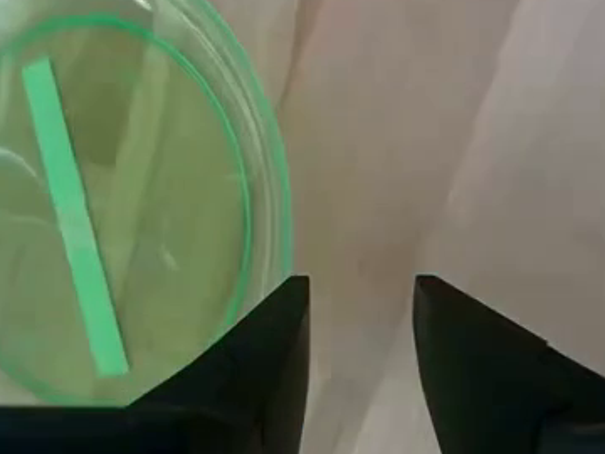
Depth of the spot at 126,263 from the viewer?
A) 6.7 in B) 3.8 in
A

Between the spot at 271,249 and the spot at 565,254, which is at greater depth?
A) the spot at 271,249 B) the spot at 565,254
A

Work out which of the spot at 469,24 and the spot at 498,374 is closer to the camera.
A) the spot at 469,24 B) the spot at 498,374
B

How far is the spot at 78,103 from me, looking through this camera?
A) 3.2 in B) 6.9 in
B

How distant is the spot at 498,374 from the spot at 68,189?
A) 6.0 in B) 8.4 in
A

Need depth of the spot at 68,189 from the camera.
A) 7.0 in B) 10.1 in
A

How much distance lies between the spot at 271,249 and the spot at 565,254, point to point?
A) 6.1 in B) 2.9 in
B

